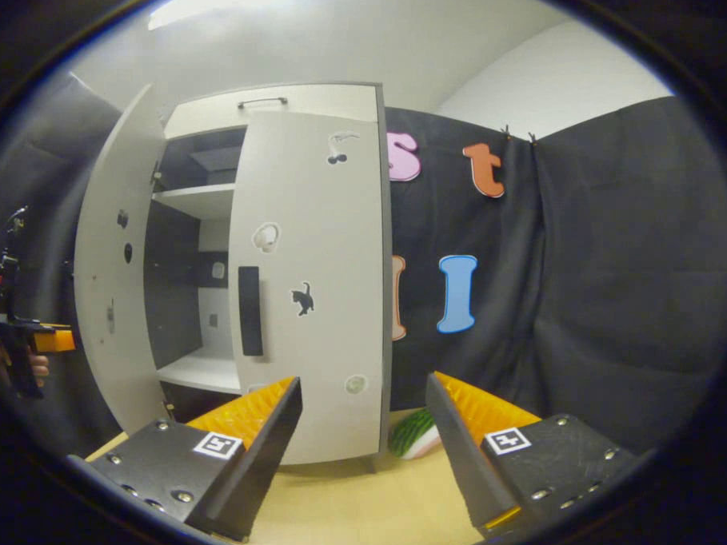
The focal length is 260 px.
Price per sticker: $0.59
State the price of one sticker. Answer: $0.59
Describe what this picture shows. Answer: A fisheye view past two black and orange gripper fingers shows a pale cabinet with stickers and an open door, beside black curtains decorated with colourful letters.
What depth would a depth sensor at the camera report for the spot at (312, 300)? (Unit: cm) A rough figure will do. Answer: 42 cm
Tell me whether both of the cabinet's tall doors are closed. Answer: No, one is open.
